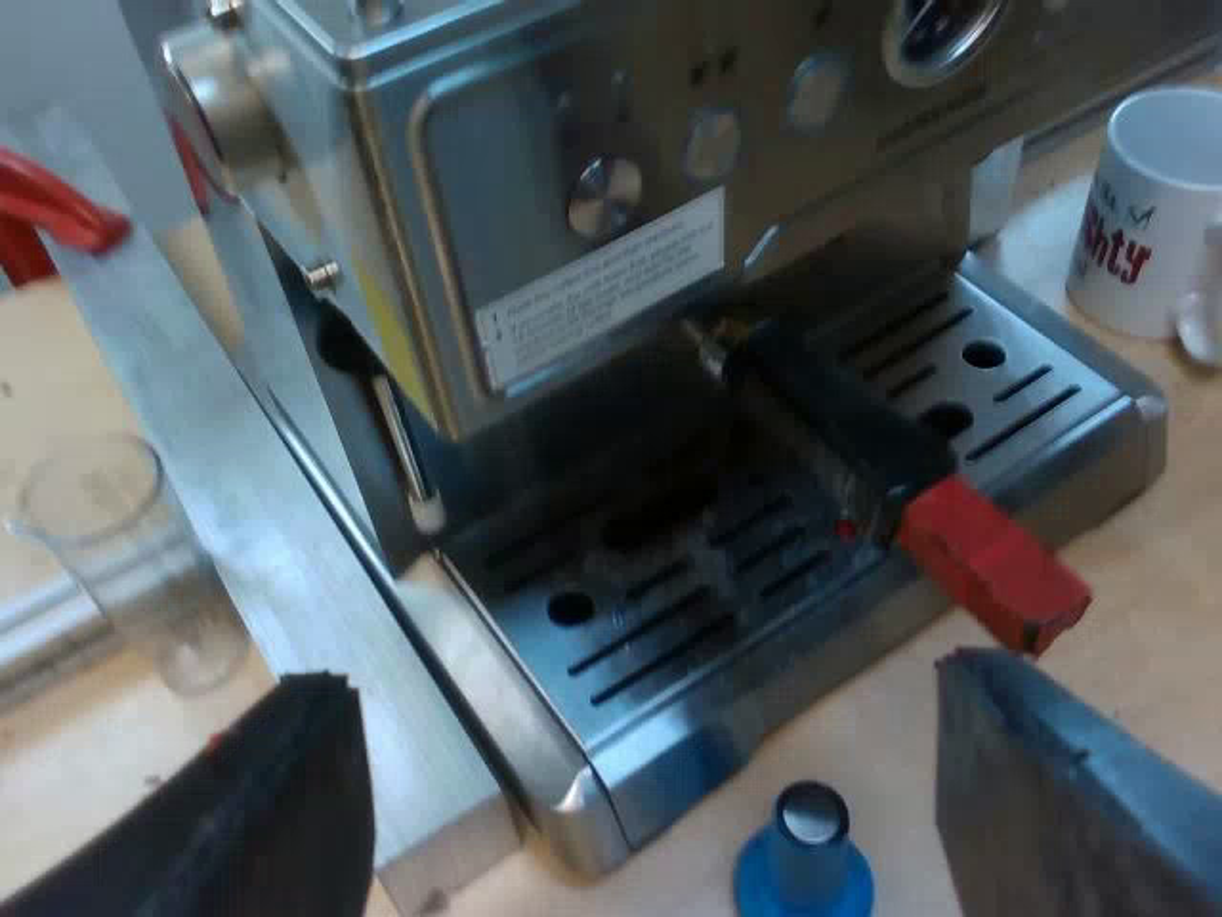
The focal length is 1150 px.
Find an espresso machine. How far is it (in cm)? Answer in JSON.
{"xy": [573, 211], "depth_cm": 25.7}
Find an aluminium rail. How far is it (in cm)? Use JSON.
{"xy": [249, 497], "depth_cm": 51.0}
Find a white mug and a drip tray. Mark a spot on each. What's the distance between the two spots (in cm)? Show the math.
White mug: at (1156, 211), depth ~ 54.6 cm
Drip tray: at (669, 660), depth ~ 43.8 cm
Gap in the image plane ~ 30.3 cm
Depth gap = 54.6 - 43.8 = 10.8 cm
Straight-line distance = sqrt(gap in the image plane**2 + depth gap**2) = sqrt(30.3**2 + 10.8**2) = 32.2 cm
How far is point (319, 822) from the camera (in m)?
0.101
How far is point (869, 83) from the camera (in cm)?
28.8
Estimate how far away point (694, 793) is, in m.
0.445
